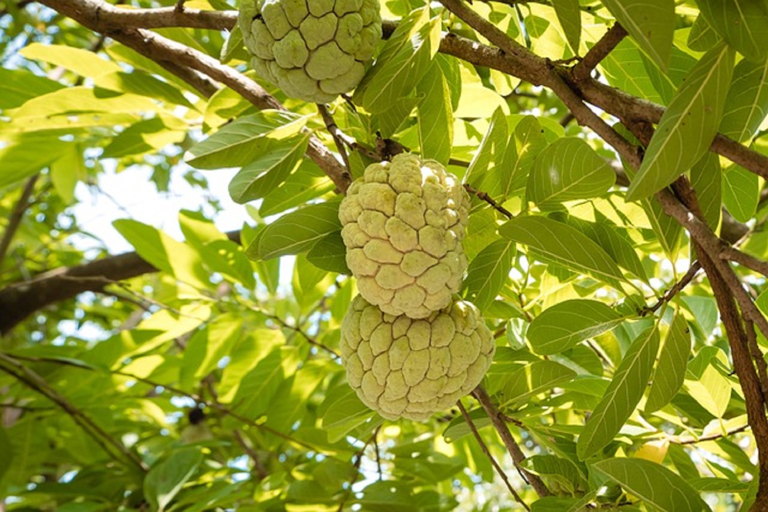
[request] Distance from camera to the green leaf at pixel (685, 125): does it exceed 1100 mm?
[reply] no
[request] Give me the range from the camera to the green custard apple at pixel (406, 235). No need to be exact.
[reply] 701 mm
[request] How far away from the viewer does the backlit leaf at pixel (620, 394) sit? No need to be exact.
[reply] 734 mm
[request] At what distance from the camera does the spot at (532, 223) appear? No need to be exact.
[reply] 716 mm
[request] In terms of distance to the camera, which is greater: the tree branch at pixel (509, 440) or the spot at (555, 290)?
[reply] the spot at (555, 290)
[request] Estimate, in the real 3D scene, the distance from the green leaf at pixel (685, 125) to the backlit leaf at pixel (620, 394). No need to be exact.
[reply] 198 mm
